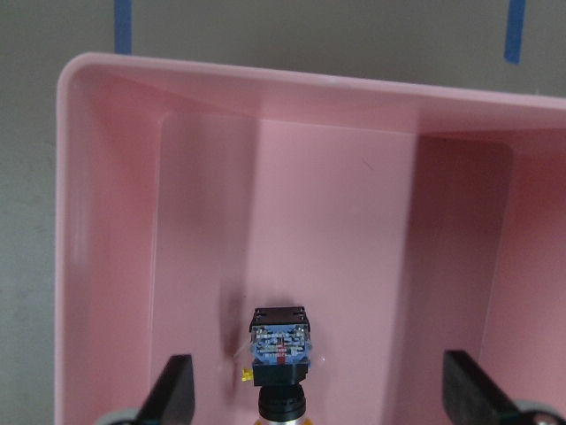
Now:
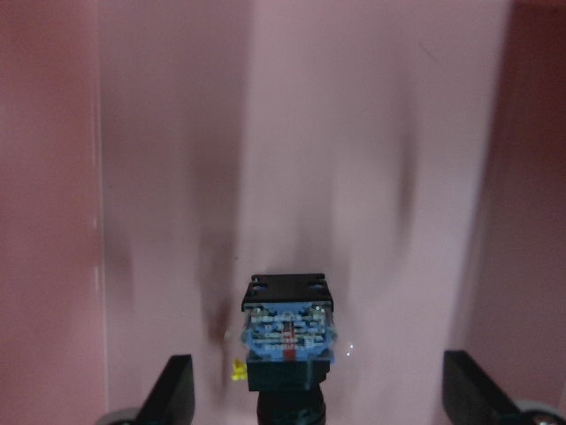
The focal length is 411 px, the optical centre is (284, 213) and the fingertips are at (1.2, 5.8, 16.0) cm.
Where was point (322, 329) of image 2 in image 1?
[302, 342]
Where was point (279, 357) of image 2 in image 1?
[274, 361]
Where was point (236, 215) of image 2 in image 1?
[245, 269]
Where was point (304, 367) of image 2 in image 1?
[290, 368]
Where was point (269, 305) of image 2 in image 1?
[268, 327]
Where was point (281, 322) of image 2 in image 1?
[276, 338]
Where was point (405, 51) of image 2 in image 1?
[353, 165]
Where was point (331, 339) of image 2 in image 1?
[308, 349]
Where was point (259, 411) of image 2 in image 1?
[260, 401]
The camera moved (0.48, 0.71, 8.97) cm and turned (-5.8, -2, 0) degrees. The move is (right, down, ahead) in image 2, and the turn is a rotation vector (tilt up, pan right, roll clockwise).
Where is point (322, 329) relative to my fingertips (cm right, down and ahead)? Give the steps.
Match in image 1: (302, 342)
Lens distortion: small
With the camera's turn undone = (302, 342) rotated by (5.8, 2, 0) degrees = (316, 298)
Disparity in y = 298 − 329 = -31 px
Pixels from centre = 298 − 213 = 85 px
Depth = (focal length × move down − pixels from centre × move ahead) ÷ disparity = (411 × 0.71 − 85 × 8.97) ÷ (-31) = (291.81 − 762.45) ÷ (-31) = -470.64 ÷ (-31) = 15.2 cm
Right of the camera = (x − centre x) × depth ÷ focal length = (322 − 284) × 15.2 ÷ 411 = 1.4 cm
Down from the camera = (y − centre y) × depth ÷ focal length = (329 − 213) × 15.2 ÷ 411 = 4.3 cm
From the fingertips = (right, down, depth) − fingertips = (1.4, 4.3, 15.2) − (1.2, 5.8, 16.0) = (0.2, -1.5, -0.8) cm
Between the fingers? maybe
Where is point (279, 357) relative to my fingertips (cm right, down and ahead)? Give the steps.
Match in image 1: (274, 361)
Lens distortion: small
With the camera's turn undone = (274, 361) rotated by (5.8, 2, 0) degrees = (288, 315)
Disparity in y = 315 − 357 = -42 px
Pixels from centre = 315 − 213 = 102 px
Depth = (focal length × move down − pixels from centre × move ahead) ÷ disparity = (411 × 0.71 − 102 × 8.97) ÷ (-42) = (291.81 − 914.94) ÷ (-42) = -623.13 ÷ (-42) = 14.8 cm
Right of the camera = (x − centre x) × depth ÷ focal length = (279 − 284) × 14.8 ÷ 411 = -0.2 cm
Down from the camera = (y − centre y) × depth ÷ focal length = (357 − 213) × 14.8 ÷ 411 = 5.2 cm
From the fingertips = (right, down, depth) − fingertips = (-0.2, 5.2, 14.8) − (1.2, 5.8, 16.0) = (-1.4, -0.6, -1.2) cm
Between the fingers? yes
